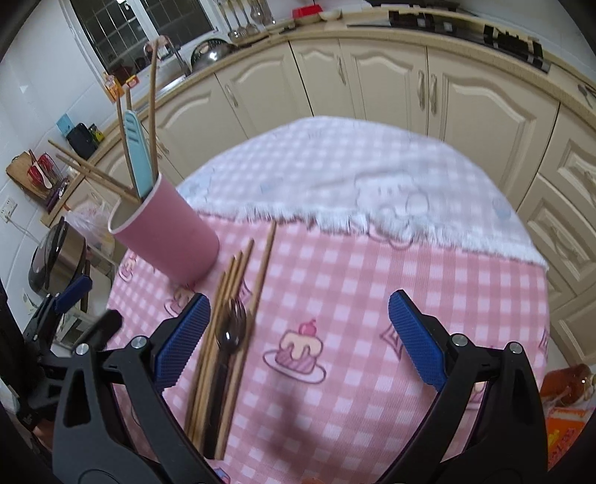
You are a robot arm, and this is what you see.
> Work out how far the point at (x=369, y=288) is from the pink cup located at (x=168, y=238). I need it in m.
0.188 m
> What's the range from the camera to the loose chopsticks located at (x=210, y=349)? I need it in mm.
185 mm
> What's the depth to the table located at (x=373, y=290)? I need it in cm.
18.1 cm
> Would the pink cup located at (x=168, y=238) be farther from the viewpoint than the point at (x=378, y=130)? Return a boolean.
false
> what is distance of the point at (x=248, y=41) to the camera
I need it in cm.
116.9 cm
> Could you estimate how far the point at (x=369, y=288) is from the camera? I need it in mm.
183 mm
